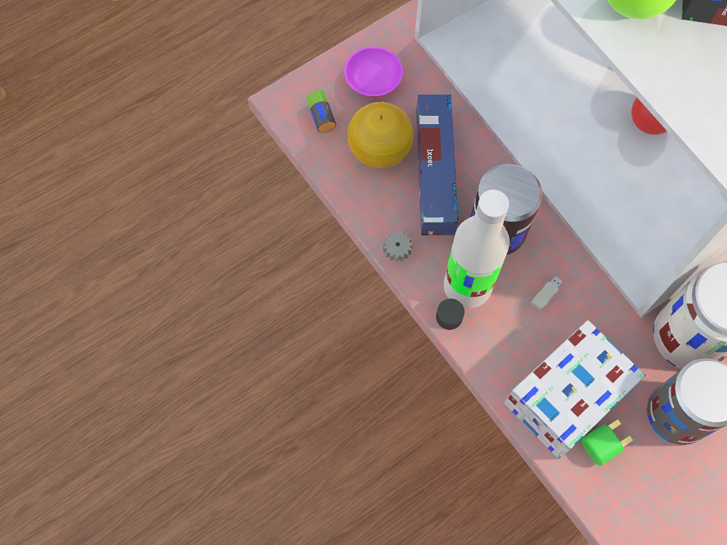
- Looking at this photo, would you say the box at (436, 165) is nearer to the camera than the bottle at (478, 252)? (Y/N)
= N
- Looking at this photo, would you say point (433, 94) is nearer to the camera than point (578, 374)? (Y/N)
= N
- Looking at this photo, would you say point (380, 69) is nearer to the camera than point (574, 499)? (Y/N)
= N
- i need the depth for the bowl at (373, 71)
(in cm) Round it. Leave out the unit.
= 122
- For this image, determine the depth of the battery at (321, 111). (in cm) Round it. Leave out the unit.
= 117
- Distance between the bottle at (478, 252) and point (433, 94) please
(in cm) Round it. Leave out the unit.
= 30
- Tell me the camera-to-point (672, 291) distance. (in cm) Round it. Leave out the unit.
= 106
